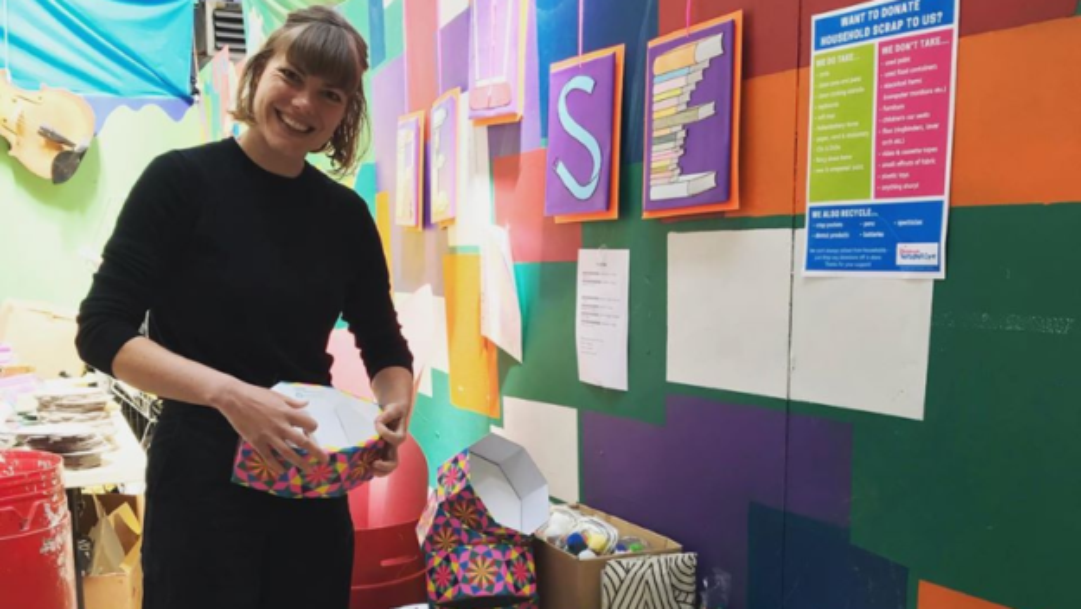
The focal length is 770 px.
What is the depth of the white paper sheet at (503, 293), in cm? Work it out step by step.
Endpoints: (499, 225), (503, 352)
True size ≈ 33.9 cm
Size in pixels = √((503 − 499)² + (352 − 225)²) = 127 px
Distance from the camera = focal length × true size / size in pixels = 770 × 33.9 / 127 = 205.5 cm
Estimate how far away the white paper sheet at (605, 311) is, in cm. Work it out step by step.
Endpoints: (602, 248), (601, 387)
True size ≈ 30.4 cm
Size in pixels = √((602 − 601)² + (387 − 248)²) = 139 px
Distance from the camera = focal length × true size / size in pixels = 770 × 30.4 / 139 = 168.4 cm
